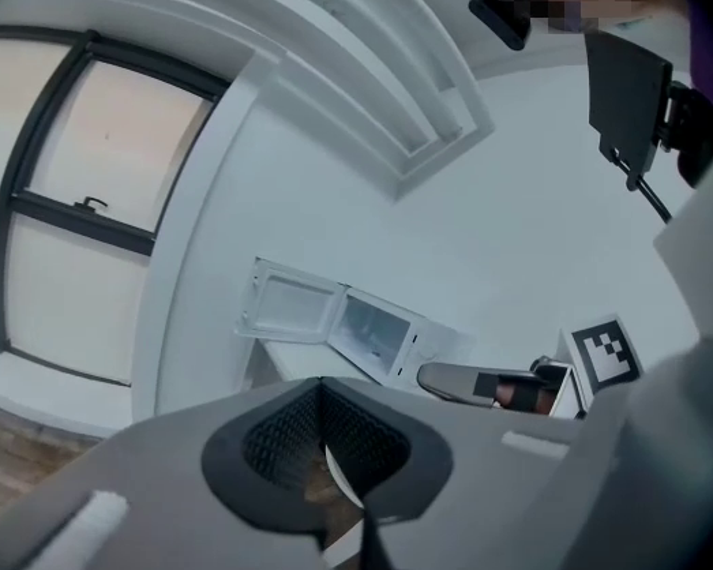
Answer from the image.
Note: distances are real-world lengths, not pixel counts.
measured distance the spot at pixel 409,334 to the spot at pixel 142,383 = 100 centimetres
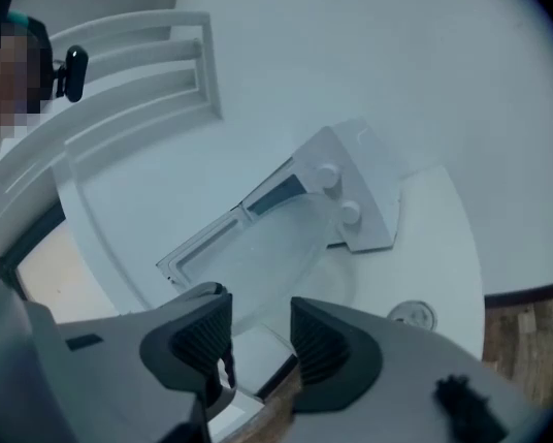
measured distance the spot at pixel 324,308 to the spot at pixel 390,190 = 34 centimetres
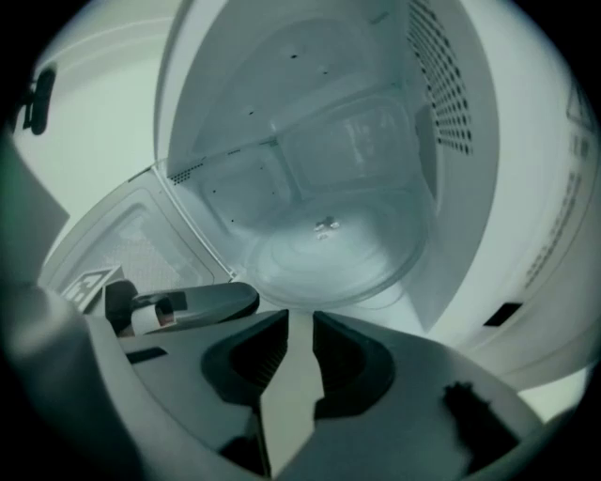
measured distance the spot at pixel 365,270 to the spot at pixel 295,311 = 10 centimetres
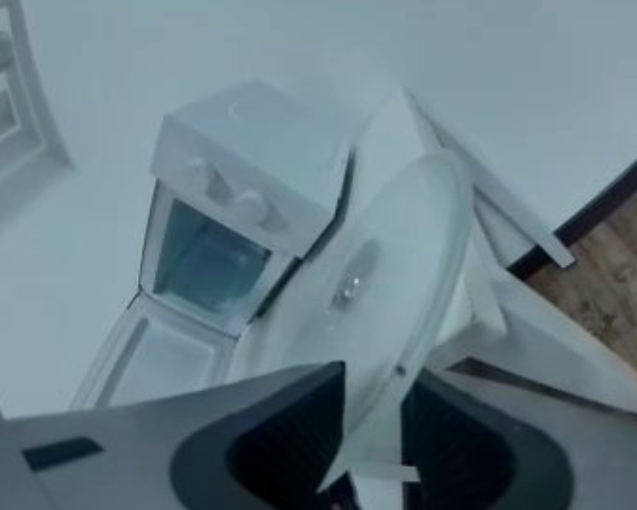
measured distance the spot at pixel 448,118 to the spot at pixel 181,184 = 56 centimetres
